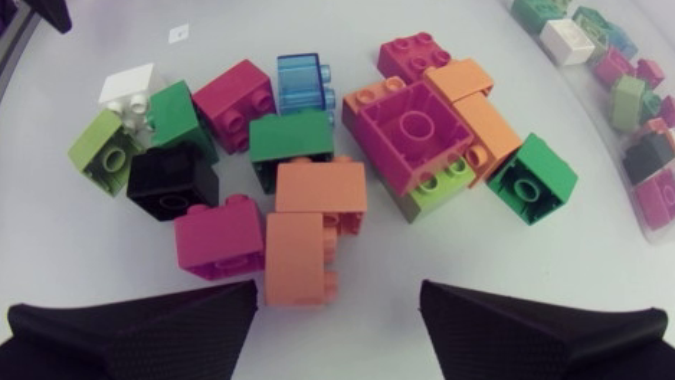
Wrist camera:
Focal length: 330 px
Input: how wide would u say the orange brick seen at (295, 261) is
Reply in plain English.
Output: Edge to edge, the orange brick seen at (295, 261) spans 19 mm.
Input: Check the length of the orange brick seen at (295, 261). Reply in plain English.
Output: The length of the orange brick seen at (295, 261) is about 30 mm.
Input: From this vantage point, how far off is the magenta brick seen at (219, 235)? Reply in plain English.
Output: The magenta brick seen at (219, 235) appears at a camera distance of 107 mm.
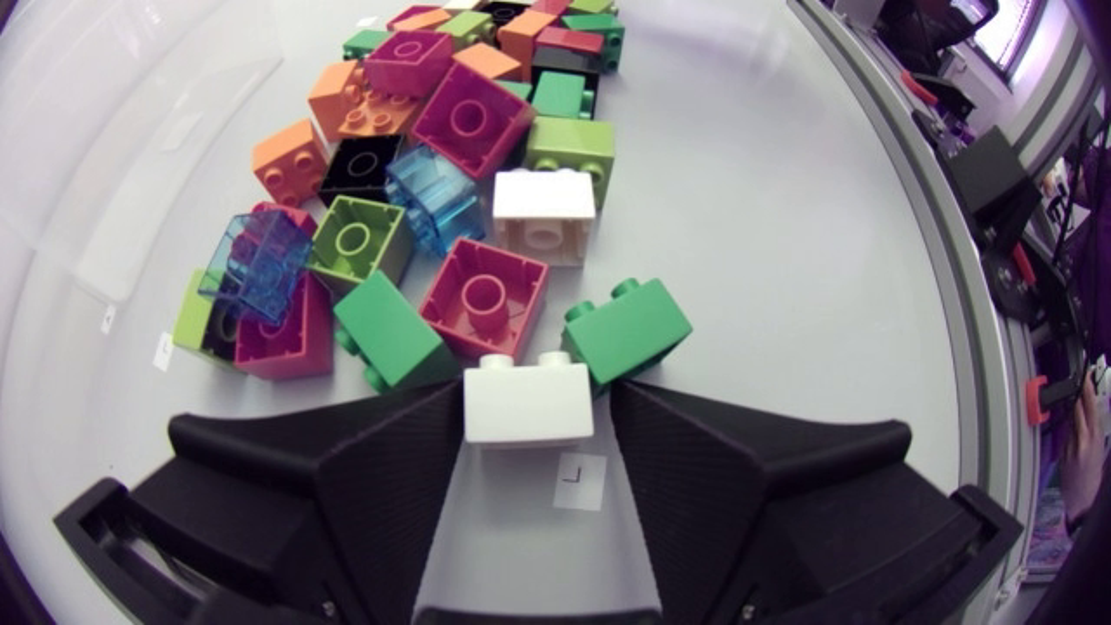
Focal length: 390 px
Input: how wide would u say the white brick seen at (526, 398) is
Reply in plain English.
Output: Edge to edge, the white brick seen at (526, 398) spans 20 mm.
Input: Check the length of the white brick seen at (526, 398). Reply in plain English.
Output: The length of the white brick seen at (526, 398) is about 32 mm.
Input: From this vantage point, how far off is the green brick seen at (625, 330)? Reply in plain English.
Output: The green brick seen at (625, 330) appears at a camera distance of 103 mm.
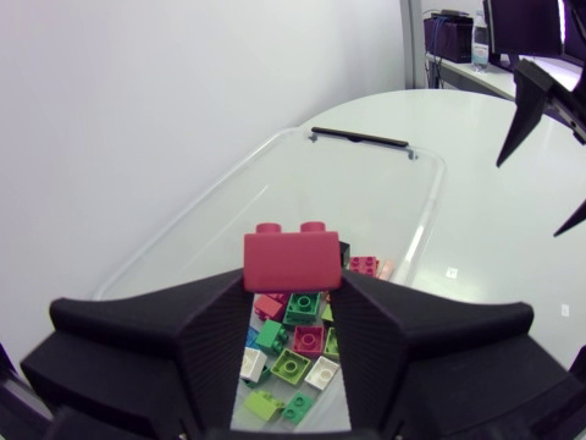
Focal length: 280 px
Input: how wide would u say the red brick is
Reply in plain English.
Output: Edge to edge, the red brick spans 19 mm.
Input: Check the length of the red brick. Reply in plain English.
Output: The length of the red brick is about 31 mm.
Input: From this vantage point, how far off is the red brick? Reply in plain English.
Output: The red brick appears at a camera distance of 85 mm.
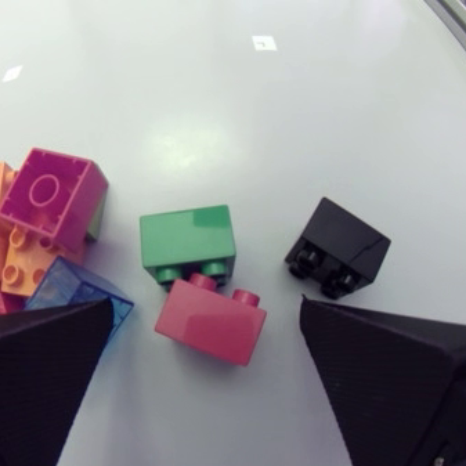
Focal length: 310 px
Input: From this vantage point, how far off is the red brick? Reply in plain English.
Output: The red brick appears at a camera distance of 94 mm.
